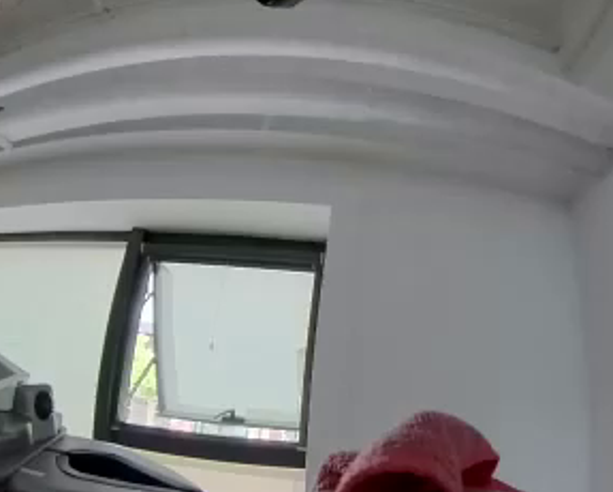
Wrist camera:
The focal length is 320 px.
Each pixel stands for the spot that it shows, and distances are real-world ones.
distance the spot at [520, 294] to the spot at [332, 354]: 72.1 cm
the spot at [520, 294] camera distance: 100.1 cm
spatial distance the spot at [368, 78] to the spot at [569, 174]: 84.7 cm
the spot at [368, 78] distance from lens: 95.5 cm
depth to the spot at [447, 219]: 115.2 cm
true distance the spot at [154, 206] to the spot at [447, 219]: 113.3 cm
